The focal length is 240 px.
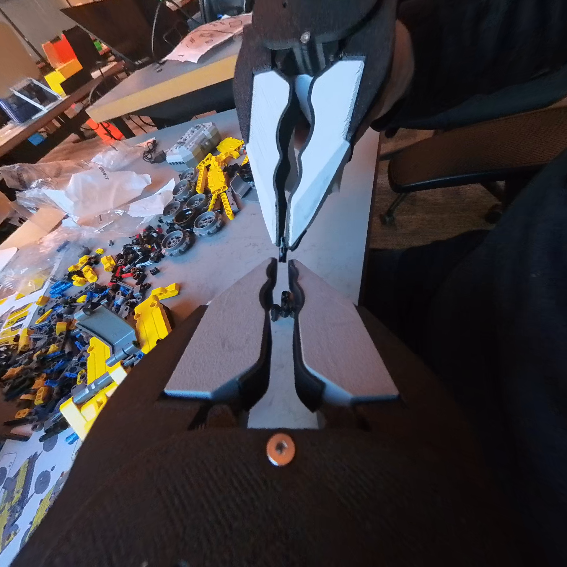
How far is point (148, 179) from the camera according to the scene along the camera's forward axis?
16.04 inches

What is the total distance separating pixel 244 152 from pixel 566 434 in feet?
1.402

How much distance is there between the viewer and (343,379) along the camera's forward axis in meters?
0.068

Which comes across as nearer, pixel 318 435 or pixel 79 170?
pixel 318 435

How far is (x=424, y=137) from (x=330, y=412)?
1601 millimetres

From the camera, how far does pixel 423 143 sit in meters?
0.319

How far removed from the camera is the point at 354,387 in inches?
2.59

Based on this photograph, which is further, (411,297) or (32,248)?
(32,248)

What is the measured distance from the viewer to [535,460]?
98 mm

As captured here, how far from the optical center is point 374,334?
0.270ft

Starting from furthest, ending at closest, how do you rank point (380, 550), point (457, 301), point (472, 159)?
point (472, 159) > point (457, 301) > point (380, 550)

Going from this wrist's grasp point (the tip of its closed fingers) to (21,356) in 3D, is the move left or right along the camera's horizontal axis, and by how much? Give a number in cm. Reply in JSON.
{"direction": "left", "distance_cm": 30.0}

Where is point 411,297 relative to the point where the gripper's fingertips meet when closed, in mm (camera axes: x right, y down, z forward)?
(132, 29, 93)

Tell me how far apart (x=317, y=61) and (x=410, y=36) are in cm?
8.4

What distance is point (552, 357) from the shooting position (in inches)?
3.78

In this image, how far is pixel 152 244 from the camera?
1.038ft

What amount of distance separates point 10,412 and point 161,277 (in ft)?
0.627

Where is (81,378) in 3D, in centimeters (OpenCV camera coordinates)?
(-19.1, 9.0, 22.5)

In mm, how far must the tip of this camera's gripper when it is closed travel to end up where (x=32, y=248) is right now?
437

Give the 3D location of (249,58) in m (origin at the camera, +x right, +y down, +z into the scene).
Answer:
(-0.020, -0.137, 0.145)

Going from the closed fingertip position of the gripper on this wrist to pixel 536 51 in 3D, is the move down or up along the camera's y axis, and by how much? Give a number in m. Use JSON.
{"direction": "up", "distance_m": 0.173}

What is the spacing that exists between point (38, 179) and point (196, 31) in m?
0.455

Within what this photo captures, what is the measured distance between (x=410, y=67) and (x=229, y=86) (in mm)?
481

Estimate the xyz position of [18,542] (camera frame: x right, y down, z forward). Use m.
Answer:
(-0.184, 0.179, 0.165)

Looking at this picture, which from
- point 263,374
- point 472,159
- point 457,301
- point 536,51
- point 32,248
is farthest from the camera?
point 32,248

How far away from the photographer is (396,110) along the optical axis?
0.208 metres
